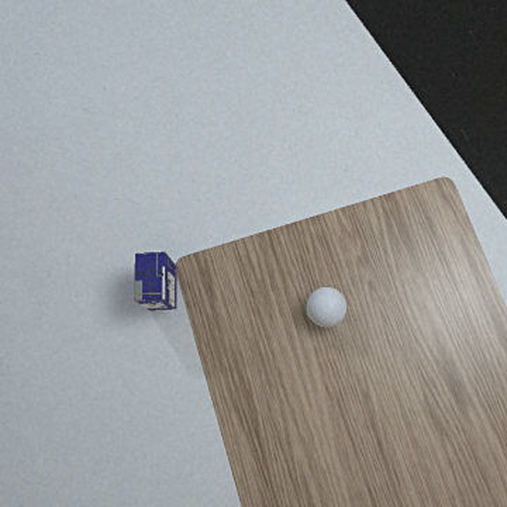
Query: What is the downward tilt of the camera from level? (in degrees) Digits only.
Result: 75
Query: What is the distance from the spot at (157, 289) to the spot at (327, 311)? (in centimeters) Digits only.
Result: 16.2
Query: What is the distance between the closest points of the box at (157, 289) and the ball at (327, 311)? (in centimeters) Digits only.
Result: 13.3
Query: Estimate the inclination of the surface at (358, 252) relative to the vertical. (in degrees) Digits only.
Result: 90
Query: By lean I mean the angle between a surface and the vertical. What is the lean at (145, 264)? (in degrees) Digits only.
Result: 90
